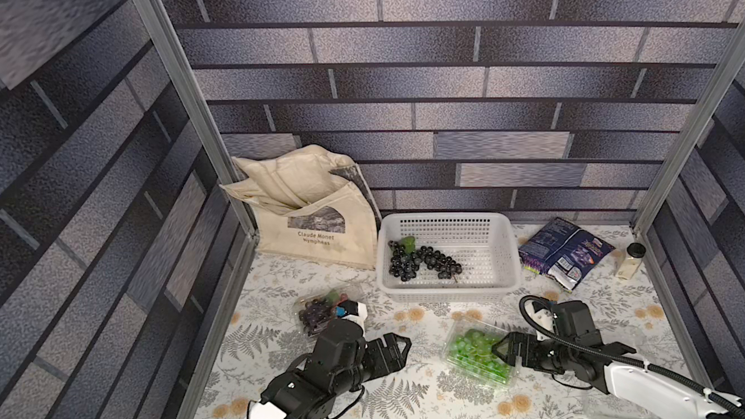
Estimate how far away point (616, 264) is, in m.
1.12
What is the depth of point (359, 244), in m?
1.11
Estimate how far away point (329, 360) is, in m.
0.59
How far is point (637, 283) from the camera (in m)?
1.10
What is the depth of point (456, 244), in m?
1.17
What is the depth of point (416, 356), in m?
0.96
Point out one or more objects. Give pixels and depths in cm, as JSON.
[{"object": "dark purple grape bunch", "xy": [316, 312], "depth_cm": 96.0}, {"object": "black grape bunch", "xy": [405, 257], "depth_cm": 104.7}, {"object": "small black-capped bottle", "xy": [634, 253], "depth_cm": 104.3}, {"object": "dark blue snack bag", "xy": [570, 255], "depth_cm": 110.7}, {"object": "beige canvas tote bag", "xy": [329, 216], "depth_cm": 108.3}]
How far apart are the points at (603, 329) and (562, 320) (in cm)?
34.8
